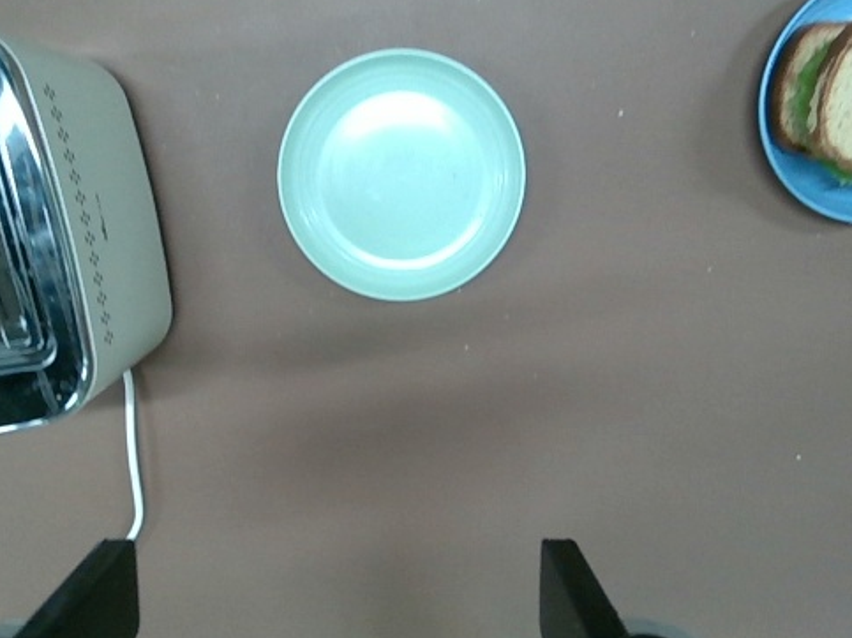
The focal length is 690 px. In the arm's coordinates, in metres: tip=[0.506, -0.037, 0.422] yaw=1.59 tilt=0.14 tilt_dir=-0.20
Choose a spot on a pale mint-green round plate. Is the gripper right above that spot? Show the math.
Pale mint-green round plate: pixel (403, 175)
Spot straight below the gripper: (387, 254)
Offset right in the picture ≈ 0.013 m
Offset up in the picture ≈ 0.066 m
Picture right, in the arm's axes = (cos(yaw), sin(yaw)) = (cos(1.59), sin(1.59)) = (-0.019, 1.000)
Picture up, in the arm's axes = (-sin(yaw), cos(yaw)) = (-1.000, -0.019)
Move = offset right * picture right + offset up * picture up = 0.013 * (-0.019, 1.000) + 0.066 * (-1.000, -0.019) = (-0.066, 0.012) m
New position = tip + move = (0.506, -0.037) + (-0.066, 0.012) = (0.440, -0.025) m
Length of the move = sqrt((-0.066)^2 + 0.012^2) = 0.067 m
Lined up (within 0.02 m)? 0.067 >= 0.02, so no
